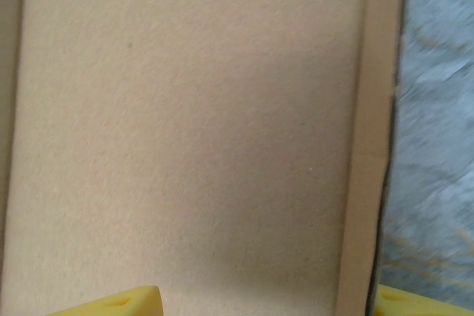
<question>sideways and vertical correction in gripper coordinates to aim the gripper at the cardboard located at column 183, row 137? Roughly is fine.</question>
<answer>3 cm to the left, then 4 cm up</answer>
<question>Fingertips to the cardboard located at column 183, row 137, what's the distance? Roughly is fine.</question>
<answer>7 cm</answer>
